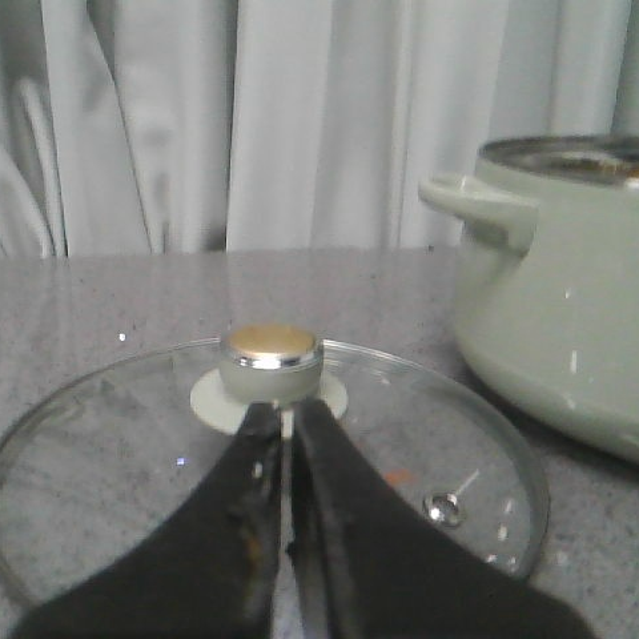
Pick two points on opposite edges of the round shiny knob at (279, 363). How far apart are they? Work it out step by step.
Physical size ≈ 4.4 cm
Opposite edges: (220, 363), (322, 363)
Size in the image = 322 − 220 = 102 px
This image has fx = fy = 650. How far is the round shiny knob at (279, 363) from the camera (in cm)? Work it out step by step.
Depth = focal length × physical size / size in the image = 650 × 4.4 / 102 = 28.0 cm
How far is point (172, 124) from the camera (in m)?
0.63
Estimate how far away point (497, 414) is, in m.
0.34
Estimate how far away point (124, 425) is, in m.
0.34
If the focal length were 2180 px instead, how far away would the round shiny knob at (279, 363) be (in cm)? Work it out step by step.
Depth = focal length × physical size / size in the image = 2180 × 4.4 / 102 = 94.0 cm
